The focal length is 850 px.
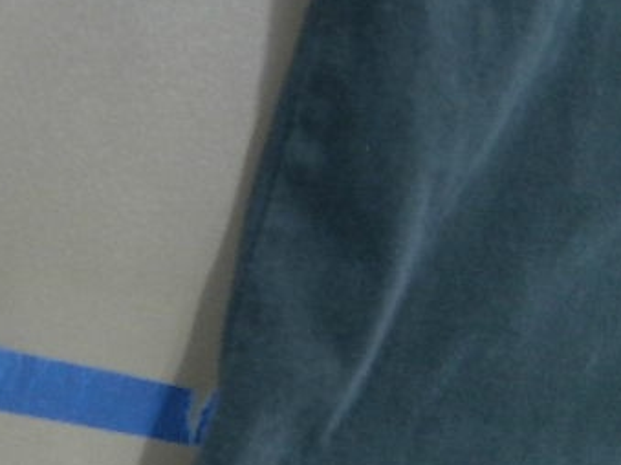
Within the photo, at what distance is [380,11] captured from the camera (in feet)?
0.47

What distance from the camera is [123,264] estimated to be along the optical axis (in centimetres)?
13.9

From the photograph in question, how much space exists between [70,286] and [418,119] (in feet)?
0.22

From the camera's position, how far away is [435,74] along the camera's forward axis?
15.0 centimetres

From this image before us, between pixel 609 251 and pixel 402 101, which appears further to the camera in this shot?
pixel 609 251

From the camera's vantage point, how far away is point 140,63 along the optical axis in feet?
0.44

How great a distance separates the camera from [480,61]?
15.4cm

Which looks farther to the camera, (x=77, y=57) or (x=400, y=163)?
(x=400, y=163)

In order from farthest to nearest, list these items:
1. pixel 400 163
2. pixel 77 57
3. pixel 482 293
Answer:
1. pixel 482 293
2. pixel 400 163
3. pixel 77 57

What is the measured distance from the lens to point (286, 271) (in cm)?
14.9

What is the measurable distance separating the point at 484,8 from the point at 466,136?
2.2cm

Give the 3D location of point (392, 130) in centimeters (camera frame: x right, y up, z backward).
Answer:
(1.4, 1.7, -14.9)

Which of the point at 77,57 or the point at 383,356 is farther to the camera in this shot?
the point at 383,356

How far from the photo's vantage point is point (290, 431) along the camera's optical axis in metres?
0.16

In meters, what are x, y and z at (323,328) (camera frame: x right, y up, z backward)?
(0.002, -0.017, -0.152)

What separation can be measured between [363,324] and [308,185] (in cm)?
2.7

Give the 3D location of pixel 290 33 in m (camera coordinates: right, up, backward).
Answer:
(-0.003, 0.034, -0.145)

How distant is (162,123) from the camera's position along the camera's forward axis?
0.14 meters

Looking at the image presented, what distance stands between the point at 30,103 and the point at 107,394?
5.0 centimetres

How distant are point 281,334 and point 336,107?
0.04 meters

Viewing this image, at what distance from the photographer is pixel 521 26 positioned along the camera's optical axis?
0.16m

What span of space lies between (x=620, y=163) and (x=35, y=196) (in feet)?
0.38

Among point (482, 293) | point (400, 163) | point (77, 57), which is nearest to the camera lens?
point (77, 57)
